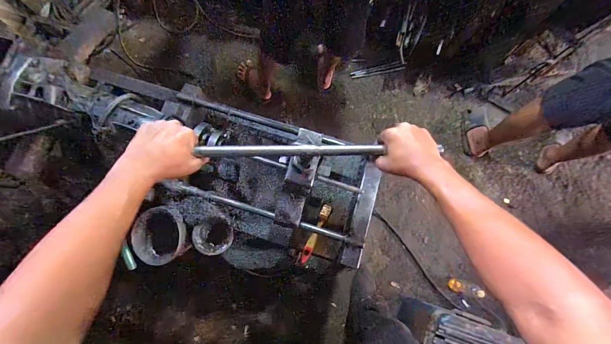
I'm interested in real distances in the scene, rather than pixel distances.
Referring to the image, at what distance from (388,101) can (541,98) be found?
2.284ft

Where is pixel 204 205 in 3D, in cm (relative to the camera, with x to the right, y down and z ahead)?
(-22.4, 7.4, 64.8)

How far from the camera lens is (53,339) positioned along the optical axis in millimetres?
227

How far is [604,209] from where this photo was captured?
1428 millimetres

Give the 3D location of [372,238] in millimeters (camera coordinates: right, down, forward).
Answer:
(308, 306, 1340)

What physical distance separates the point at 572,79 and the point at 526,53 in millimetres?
216

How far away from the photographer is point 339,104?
1551 mm

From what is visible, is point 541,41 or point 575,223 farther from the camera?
point 575,223

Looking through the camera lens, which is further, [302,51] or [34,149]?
[302,51]

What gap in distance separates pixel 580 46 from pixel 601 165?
25.75 inches

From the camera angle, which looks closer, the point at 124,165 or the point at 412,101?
the point at 124,165

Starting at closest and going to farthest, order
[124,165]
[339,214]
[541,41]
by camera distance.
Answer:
[124,165]
[339,214]
[541,41]

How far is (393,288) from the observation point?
4.217 feet

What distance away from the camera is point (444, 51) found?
1.40 meters

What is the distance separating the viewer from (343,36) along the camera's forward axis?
145.0 cm

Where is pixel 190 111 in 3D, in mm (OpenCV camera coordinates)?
(-282, -150, 714)

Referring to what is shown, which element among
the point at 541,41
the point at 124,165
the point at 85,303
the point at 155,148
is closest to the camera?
the point at 85,303

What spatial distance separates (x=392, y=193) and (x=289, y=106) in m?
0.71

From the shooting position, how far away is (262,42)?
1480mm

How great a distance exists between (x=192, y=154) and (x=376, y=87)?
1283 millimetres

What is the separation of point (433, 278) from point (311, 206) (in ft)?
2.82

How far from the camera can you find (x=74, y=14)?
1542 millimetres

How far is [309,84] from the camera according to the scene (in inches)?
60.61
